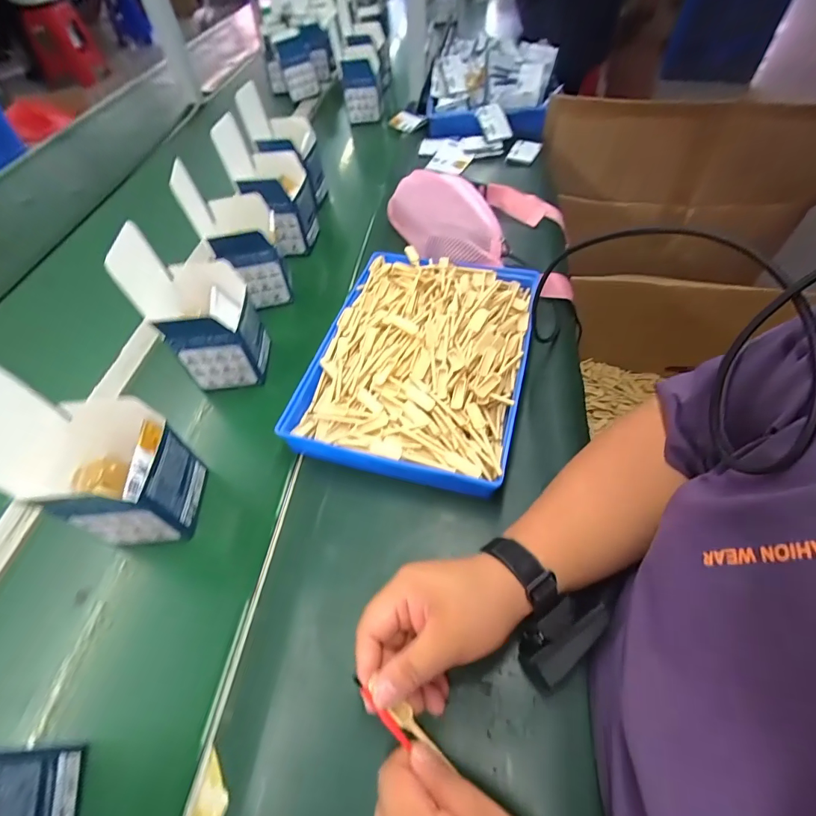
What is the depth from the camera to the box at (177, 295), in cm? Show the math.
Edges: (128, 221), (260, 383)
Real size across the line of sight ≈ 23.8 cm
Apparent size = √((260 − 128)² + (383 − 221)²) = 209 px
Focal length ≈ 420 px
Distance = focal length × real size ÷ apparent size = 420 × 23.8 ÷ 209 = 47.8 cm
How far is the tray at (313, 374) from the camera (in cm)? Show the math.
Edges: (280, 414), (508, 460)
Real size across the line of sight ≈ 27.2 cm
Apparent size = √((508 − 280)² + (460 − 414)²) = 233 px
Distance = focal length × real size ÷ apparent size = 420 × 27.2 ÷ 233 = 49.0 cm
